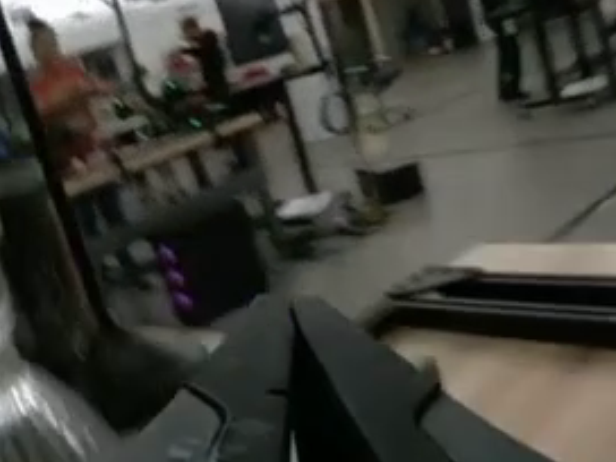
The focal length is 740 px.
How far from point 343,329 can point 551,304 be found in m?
0.49

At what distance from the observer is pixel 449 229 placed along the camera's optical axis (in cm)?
356.0

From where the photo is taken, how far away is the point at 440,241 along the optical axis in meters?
3.45

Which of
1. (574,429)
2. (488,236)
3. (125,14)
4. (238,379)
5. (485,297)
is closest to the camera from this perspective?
(238,379)

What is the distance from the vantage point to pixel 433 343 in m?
0.58

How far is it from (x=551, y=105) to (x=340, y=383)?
16.926 feet

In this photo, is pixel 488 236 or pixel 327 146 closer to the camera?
pixel 488 236

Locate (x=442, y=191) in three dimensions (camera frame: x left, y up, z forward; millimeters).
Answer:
(-742, 224, 4201)

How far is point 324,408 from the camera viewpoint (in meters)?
0.08

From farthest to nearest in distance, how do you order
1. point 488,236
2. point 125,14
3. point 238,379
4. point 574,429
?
point 125,14 > point 488,236 > point 574,429 > point 238,379

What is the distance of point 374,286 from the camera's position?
10.335 feet

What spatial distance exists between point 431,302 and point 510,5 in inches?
181.65

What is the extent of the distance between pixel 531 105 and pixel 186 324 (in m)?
2.87

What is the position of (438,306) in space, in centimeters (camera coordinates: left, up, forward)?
(-10.0, -5.9, 58.9)

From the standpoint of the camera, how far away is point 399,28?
4.89 m

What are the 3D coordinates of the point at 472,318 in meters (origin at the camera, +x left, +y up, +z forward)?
(-0.120, -0.065, 0.562)

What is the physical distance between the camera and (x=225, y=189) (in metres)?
3.62

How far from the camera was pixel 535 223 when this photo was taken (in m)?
3.27

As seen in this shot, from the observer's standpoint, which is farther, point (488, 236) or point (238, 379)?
point (488, 236)

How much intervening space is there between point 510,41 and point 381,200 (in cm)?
147.0

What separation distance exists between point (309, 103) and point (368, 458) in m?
4.39

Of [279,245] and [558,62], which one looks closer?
[279,245]

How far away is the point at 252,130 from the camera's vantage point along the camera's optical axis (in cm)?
372.7
